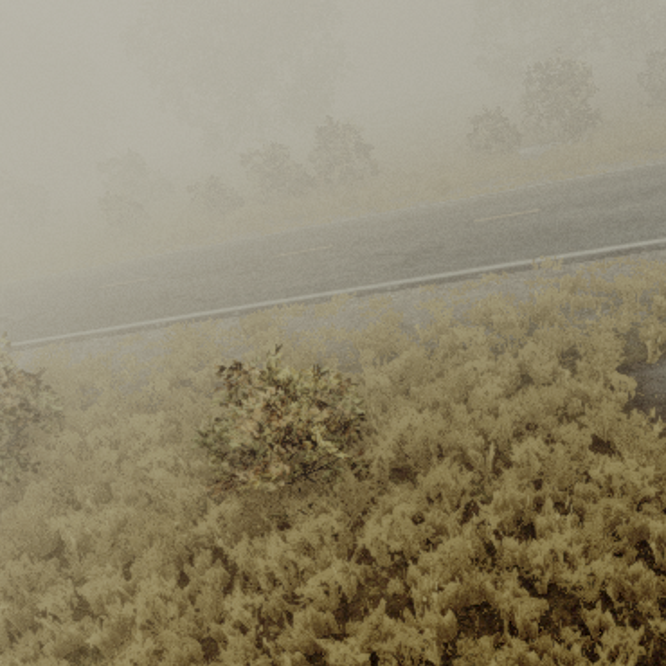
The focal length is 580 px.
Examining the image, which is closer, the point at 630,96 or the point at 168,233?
the point at 168,233

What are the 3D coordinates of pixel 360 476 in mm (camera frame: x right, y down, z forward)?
(380, 1908, 7540)

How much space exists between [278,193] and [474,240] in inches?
614

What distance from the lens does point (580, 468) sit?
6.40 meters

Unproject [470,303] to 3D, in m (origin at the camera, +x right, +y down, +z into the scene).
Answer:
(2.82, -0.58, 11.65)

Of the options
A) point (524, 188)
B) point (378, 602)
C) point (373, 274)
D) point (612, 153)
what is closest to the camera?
point (378, 602)

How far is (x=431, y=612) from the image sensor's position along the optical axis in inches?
195

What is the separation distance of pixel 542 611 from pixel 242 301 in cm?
1081

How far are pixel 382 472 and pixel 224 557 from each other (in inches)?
85.5

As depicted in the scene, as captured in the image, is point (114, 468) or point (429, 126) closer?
point (114, 468)

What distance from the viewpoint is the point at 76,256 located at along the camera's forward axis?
25008mm

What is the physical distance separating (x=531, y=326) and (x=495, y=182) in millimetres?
12167

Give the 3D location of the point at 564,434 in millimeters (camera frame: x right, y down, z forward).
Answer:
(2932, 1296, 7112)

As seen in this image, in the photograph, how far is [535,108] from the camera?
25.5m

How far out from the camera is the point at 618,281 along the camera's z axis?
9780 millimetres

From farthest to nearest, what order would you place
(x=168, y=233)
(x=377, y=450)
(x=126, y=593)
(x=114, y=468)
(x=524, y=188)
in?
(x=168, y=233) → (x=524, y=188) → (x=114, y=468) → (x=377, y=450) → (x=126, y=593)

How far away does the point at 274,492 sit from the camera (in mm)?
6888

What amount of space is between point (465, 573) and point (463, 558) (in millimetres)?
133

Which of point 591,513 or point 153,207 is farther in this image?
point 153,207

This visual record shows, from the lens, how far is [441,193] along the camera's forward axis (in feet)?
69.4

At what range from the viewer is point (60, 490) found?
888 cm

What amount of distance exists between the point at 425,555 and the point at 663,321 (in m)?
6.33
